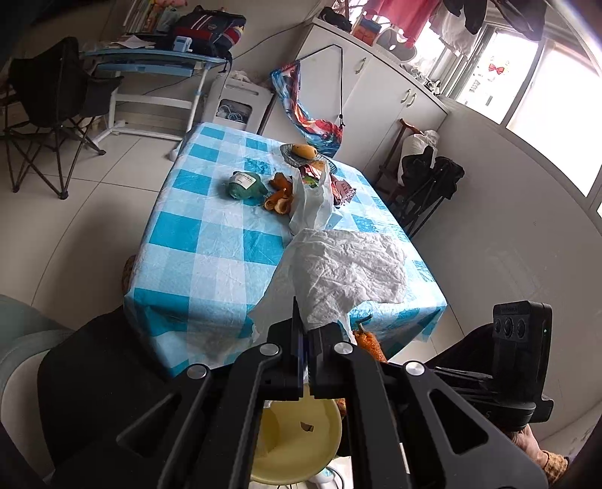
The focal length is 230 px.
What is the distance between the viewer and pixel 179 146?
1126 millimetres

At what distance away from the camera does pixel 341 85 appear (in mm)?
1139

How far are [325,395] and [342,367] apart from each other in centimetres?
1.2

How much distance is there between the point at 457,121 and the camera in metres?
1.253

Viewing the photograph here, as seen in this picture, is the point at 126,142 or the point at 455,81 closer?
the point at 126,142

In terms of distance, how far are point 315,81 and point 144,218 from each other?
3.757ft

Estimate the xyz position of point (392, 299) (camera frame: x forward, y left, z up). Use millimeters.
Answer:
(111, -48, -28)

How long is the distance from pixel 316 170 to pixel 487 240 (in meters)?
1.290

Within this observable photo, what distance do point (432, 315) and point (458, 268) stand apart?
45.47 inches

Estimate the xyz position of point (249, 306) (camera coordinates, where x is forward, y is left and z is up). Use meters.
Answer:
(0.218, 0.048, -0.060)

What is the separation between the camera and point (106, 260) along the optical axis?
22.07 inches

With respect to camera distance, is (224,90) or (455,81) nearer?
(224,90)

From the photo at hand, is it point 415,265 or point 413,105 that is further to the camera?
point 413,105

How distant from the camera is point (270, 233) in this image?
1.029ft

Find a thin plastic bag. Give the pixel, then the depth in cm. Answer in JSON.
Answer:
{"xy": [312, 203], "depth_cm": 33.1}

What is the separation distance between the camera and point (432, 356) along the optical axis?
2.855ft

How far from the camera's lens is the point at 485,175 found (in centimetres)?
108.3

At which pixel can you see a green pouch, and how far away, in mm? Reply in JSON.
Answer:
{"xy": [245, 185], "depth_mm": 328}

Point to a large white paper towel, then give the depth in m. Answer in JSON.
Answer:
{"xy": [346, 275], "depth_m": 0.110}

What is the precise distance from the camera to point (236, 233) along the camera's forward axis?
285 millimetres
